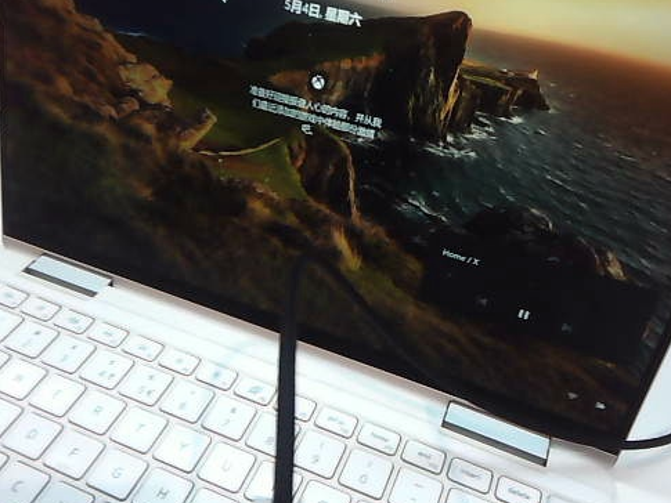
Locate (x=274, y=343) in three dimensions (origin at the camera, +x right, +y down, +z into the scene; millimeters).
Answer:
(-26, 40, 271)

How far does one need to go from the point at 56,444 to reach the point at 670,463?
0.236m

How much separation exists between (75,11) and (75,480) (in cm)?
18.4

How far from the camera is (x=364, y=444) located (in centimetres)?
23.7

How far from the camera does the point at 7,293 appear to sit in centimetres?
28.7

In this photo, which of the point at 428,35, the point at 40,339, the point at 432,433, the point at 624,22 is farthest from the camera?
the point at 40,339

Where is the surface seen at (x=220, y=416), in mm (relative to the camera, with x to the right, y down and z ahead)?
(-45, 64, 243)

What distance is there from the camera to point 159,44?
0.253 meters

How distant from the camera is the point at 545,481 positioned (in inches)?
9.02

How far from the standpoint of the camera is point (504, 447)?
0.239m

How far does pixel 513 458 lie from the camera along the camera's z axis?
23.6 cm

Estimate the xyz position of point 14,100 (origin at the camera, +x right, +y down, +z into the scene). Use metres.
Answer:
(-0.144, -0.068, 0.287)

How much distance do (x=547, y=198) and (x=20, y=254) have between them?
0.243 m

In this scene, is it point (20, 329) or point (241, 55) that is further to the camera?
point (20, 329)

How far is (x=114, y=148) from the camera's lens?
0.276 metres

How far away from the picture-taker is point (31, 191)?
29.9cm

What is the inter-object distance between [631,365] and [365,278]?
0.337ft

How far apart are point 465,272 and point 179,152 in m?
0.128

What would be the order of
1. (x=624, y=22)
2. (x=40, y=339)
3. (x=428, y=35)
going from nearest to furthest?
(x=624, y=22), (x=428, y=35), (x=40, y=339)

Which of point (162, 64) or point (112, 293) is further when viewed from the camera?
point (112, 293)

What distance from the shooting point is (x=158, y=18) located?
250 mm

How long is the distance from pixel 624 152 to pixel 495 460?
11.9 cm

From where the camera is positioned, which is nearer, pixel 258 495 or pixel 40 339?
pixel 258 495
